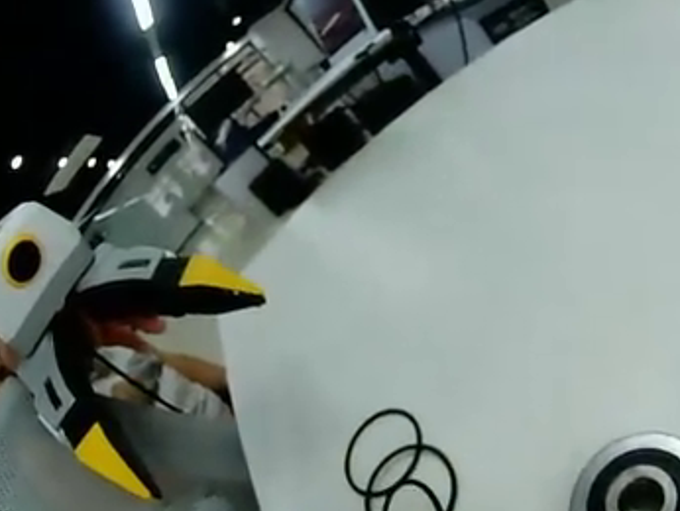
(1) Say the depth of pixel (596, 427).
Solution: 0.108 meters
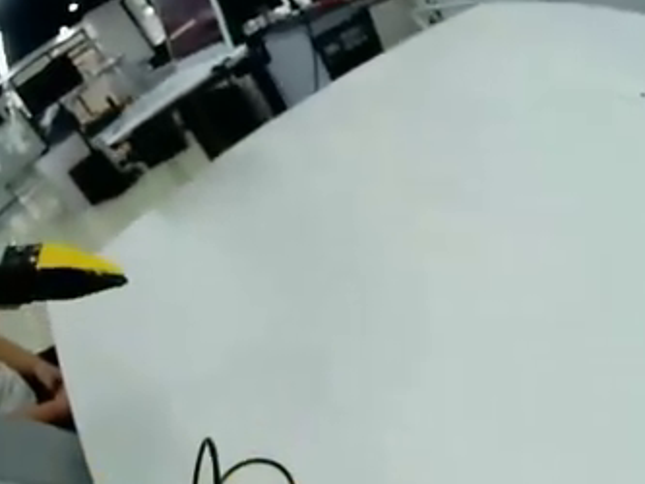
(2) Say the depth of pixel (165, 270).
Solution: 0.357 meters
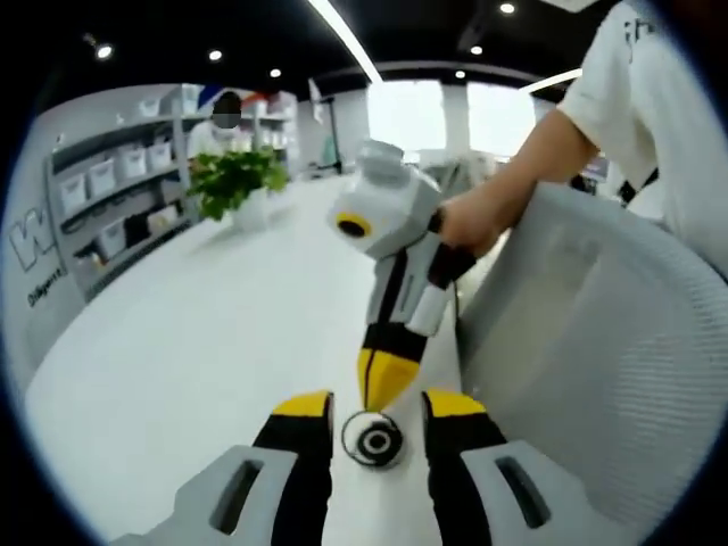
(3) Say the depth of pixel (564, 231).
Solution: 0.161 meters
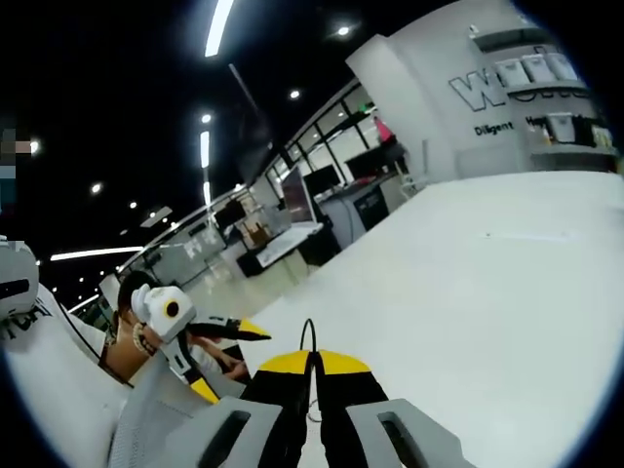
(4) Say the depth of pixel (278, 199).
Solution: 5.211 meters
